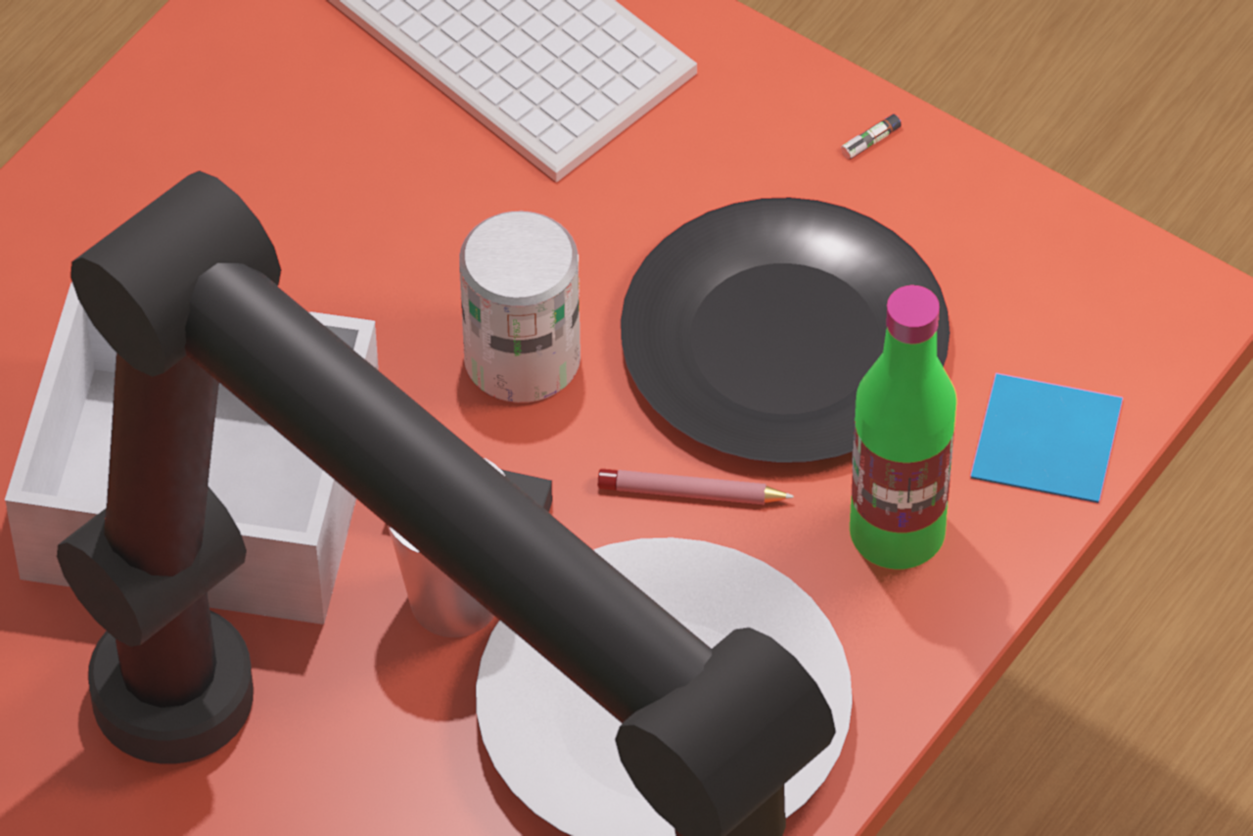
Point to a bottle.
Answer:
(904, 441)

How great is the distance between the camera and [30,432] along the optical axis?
298.3 cm

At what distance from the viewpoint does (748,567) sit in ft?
9.849

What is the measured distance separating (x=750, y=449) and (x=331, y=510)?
0.274 metres

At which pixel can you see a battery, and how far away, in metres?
(871, 136), 3.211 metres

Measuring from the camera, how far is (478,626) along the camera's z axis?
2.994m

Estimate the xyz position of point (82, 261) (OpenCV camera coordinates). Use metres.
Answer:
(-0.280, -0.080, 2.528)

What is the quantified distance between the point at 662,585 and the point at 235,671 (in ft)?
0.881

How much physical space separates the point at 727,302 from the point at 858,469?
21.4 centimetres

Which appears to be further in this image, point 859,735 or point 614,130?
point 614,130

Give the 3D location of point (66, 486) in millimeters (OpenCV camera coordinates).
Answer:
(-350, 42, 3061)

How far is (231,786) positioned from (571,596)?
1.826 ft

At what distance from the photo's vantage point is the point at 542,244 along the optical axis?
3.035m

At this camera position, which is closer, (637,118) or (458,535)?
(458,535)

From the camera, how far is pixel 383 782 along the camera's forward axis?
293.8 centimetres

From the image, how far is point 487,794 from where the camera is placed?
2933 mm

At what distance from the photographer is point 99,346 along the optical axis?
10.141 feet

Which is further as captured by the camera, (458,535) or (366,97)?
(366,97)

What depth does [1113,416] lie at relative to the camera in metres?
3.088
